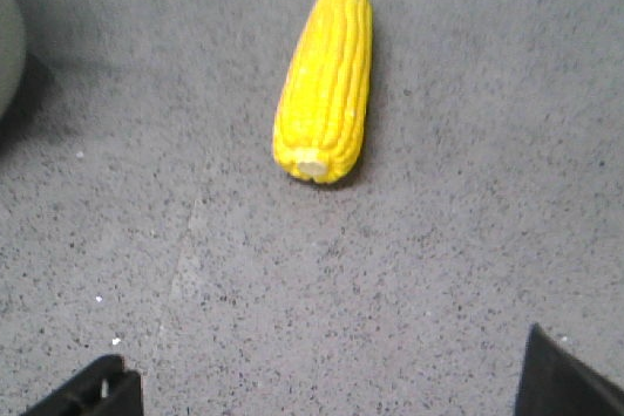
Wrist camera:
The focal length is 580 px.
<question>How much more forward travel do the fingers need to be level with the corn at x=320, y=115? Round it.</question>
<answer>About 22 centimetres.</answer>
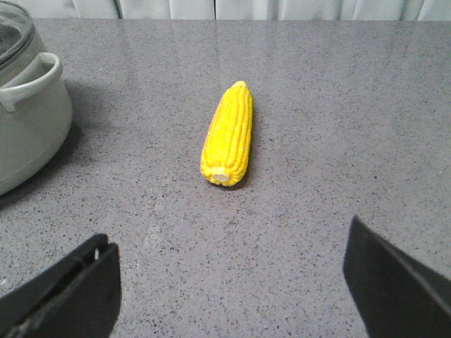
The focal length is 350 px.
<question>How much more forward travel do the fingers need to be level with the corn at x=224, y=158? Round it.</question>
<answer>About 24 centimetres.</answer>
